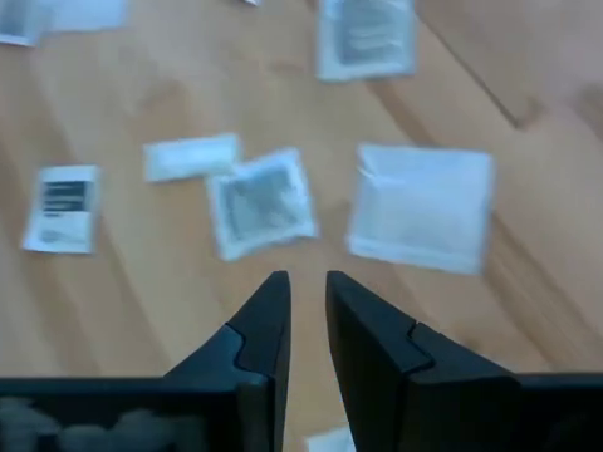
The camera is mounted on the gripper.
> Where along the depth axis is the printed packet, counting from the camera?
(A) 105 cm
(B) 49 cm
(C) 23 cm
C
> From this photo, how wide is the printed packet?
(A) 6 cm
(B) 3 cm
A
